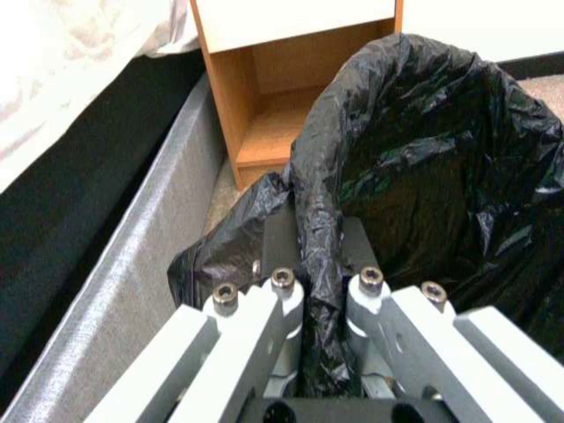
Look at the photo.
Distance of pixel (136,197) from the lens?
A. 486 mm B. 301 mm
A.
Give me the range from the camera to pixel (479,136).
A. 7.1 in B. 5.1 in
A.
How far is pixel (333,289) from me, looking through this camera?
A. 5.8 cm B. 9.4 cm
B.
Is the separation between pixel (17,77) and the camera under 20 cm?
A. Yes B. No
B.
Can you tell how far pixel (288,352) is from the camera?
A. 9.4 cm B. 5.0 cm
A.
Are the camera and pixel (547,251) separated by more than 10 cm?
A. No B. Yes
B.
